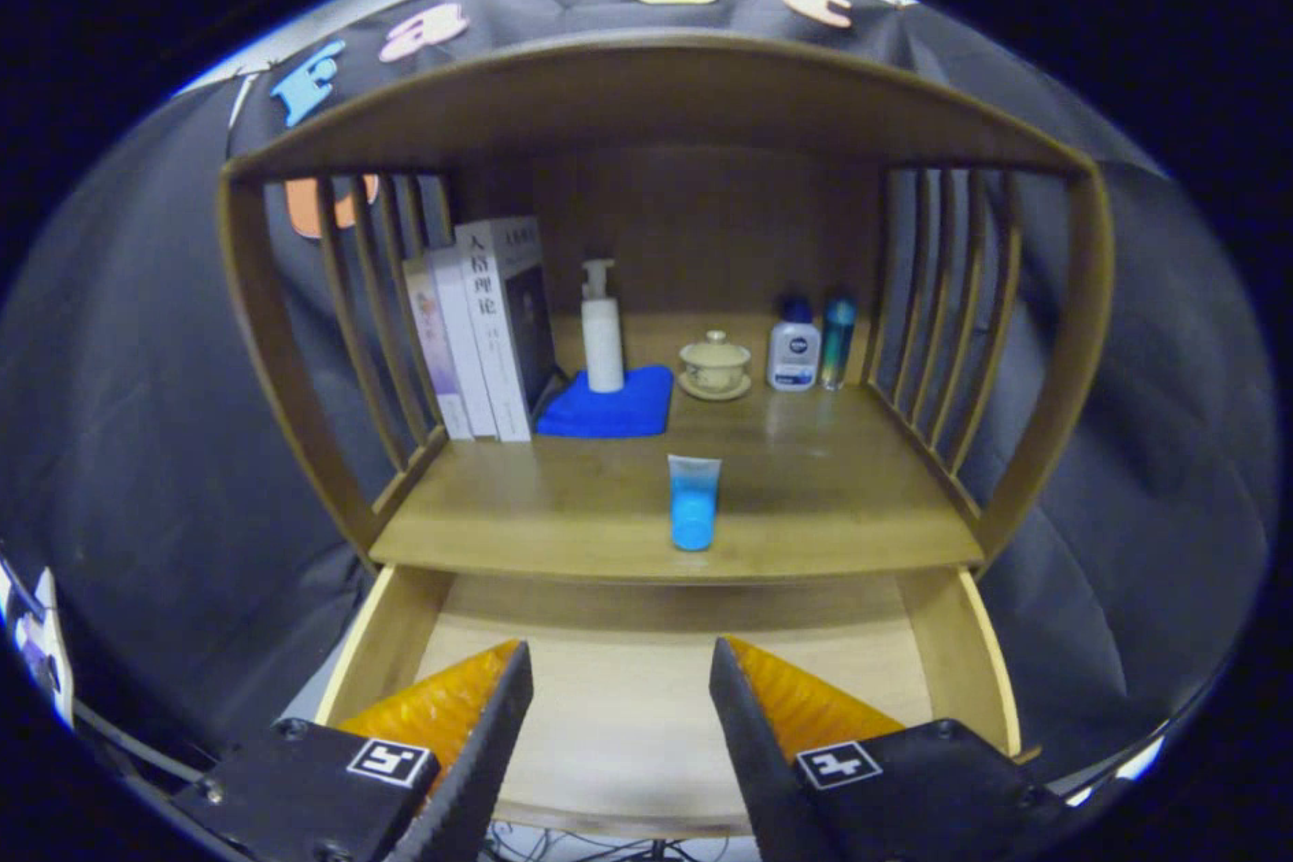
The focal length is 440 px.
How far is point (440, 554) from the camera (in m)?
0.337
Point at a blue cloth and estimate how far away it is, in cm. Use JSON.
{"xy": [610, 404], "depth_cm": 50.8}
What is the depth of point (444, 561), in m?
0.331
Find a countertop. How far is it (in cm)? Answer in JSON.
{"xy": [840, 500], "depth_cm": 36.4}
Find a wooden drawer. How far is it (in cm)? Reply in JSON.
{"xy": [949, 646], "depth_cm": 27.7}
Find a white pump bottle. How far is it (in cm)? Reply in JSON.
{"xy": [601, 332], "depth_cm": 51.2}
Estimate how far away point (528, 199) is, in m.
0.435
